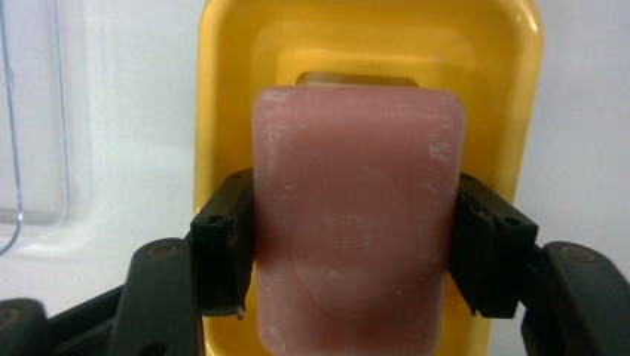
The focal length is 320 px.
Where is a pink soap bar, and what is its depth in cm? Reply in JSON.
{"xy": [357, 144], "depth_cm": 6.8}
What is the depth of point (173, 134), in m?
0.134
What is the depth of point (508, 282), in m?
0.067
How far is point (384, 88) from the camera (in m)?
0.072
